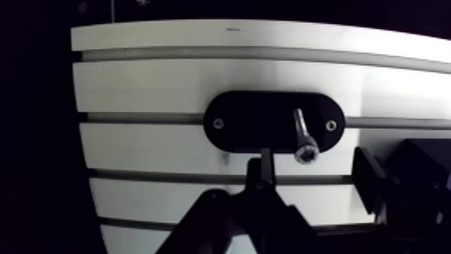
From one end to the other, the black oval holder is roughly 4.1 inches.
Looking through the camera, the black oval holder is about 8.9 inches away.
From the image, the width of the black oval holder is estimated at 1.7 inches.
